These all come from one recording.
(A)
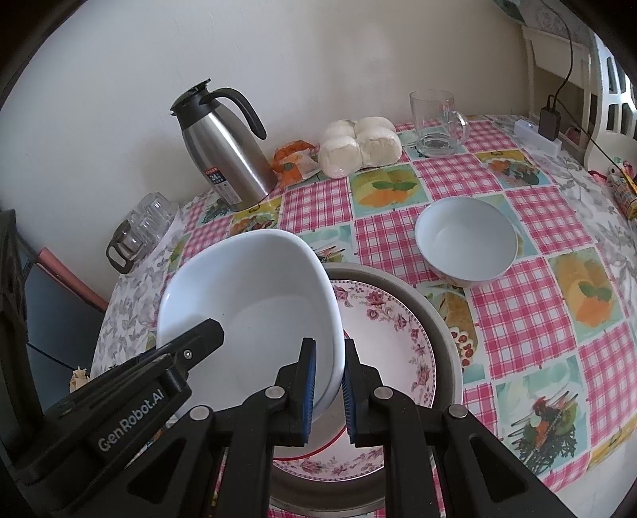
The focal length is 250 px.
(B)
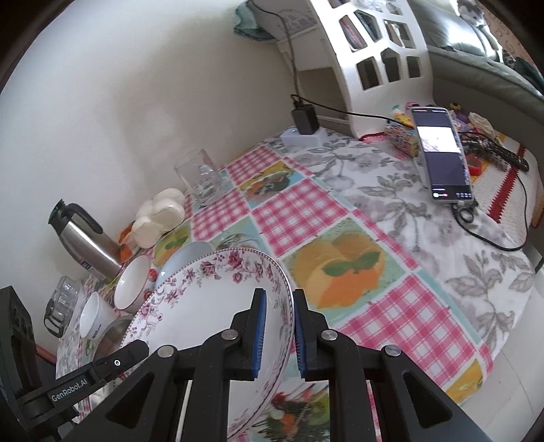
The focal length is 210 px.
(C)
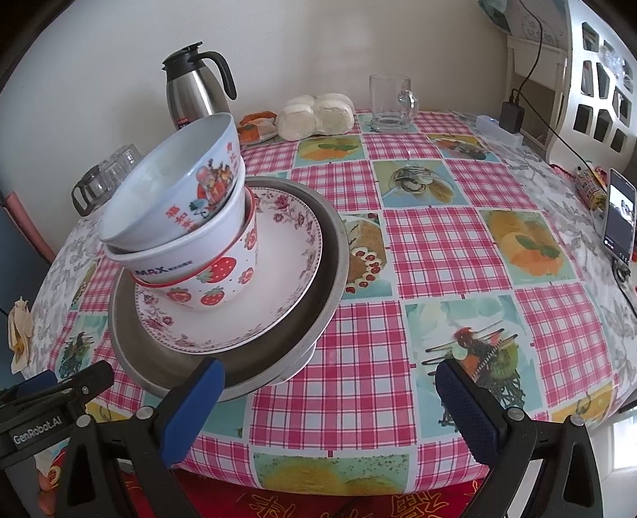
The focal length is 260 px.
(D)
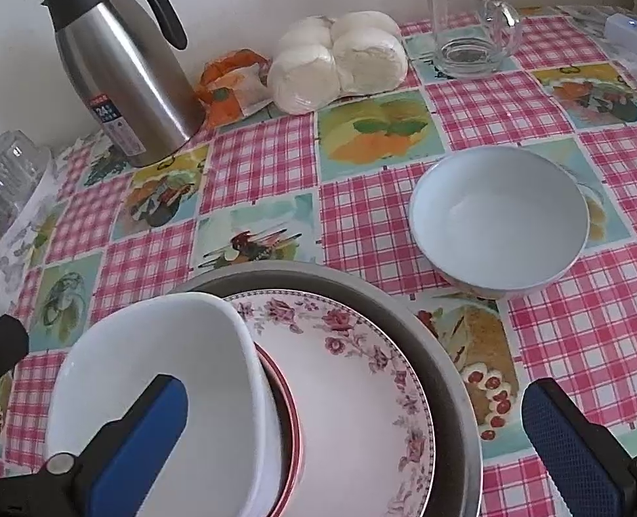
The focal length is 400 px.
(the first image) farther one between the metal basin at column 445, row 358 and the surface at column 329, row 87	The surface at column 329, row 87.
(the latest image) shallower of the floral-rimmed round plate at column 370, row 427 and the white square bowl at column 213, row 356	The white square bowl.
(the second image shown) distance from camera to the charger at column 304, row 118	40.3 cm.
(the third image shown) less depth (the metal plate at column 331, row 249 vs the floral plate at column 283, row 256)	The metal plate.
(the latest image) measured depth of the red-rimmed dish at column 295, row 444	14.2 cm.
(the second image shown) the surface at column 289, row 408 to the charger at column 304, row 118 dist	50.1 cm.
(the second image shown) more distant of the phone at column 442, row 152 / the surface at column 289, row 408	The phone at column 442, row 152.
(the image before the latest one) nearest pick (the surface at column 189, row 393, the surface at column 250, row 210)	The surface at column 189, row 393.
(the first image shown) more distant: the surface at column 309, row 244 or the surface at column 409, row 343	The surface at column 309, row 244.
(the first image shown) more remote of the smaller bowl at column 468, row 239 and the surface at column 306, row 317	The smaller bowl at column 468, row 239.
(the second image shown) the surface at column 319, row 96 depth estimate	55.7 cm.
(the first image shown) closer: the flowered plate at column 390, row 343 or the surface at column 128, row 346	The flowered plate at column 390, row 343.
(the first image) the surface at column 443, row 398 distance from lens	15.4 cm.
